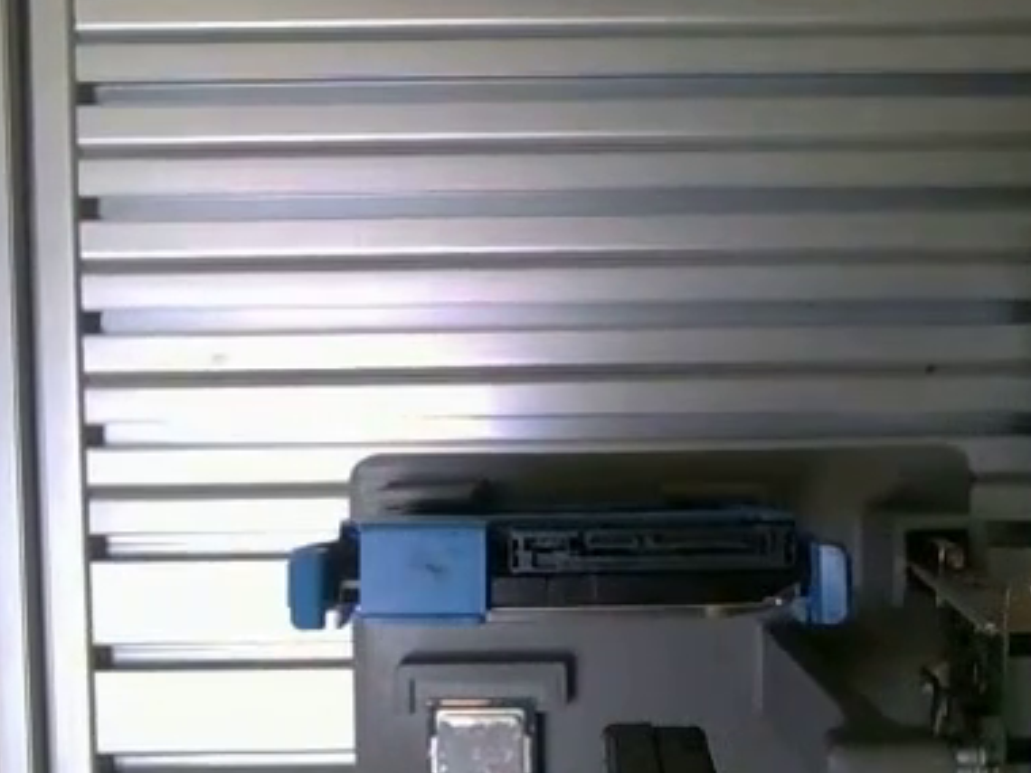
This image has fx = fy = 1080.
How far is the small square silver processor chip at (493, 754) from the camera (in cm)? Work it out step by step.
Actual span ≈ 3.5 cm
Opposite edges: (430, 754), (533, 754)
Span in the image = 533 - 430 = 103 px
Distance = focal length * actual span / span in the image = 1080 * 3.5 / 103 = 36.7 cm
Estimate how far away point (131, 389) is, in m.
0.378
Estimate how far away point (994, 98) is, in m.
0.374
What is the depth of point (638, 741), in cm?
16.0
